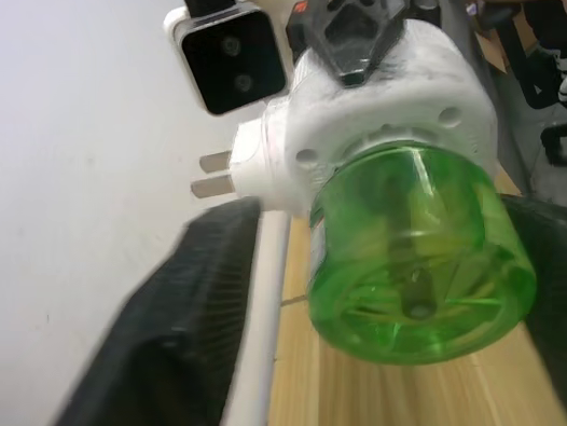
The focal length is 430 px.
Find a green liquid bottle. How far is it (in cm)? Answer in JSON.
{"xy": [423, 273], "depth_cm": 7.0}
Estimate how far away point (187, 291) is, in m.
0.063
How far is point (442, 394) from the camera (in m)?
0.311
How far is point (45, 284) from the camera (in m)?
0.256
